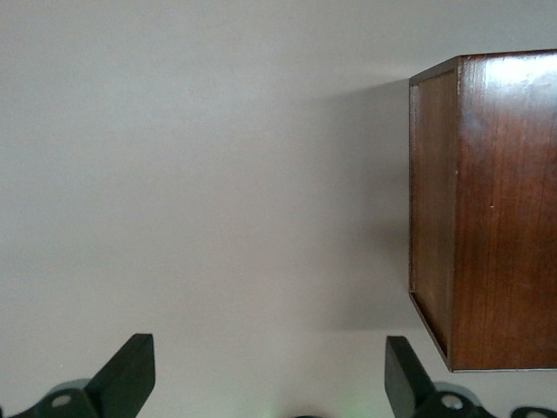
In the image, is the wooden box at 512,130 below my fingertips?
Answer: No.
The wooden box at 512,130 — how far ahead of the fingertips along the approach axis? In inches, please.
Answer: 9.2 in.
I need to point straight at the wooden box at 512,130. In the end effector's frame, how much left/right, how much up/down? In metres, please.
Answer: 0.226 m to the right; 0.119 m up.
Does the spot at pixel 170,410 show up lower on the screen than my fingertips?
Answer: Yes.
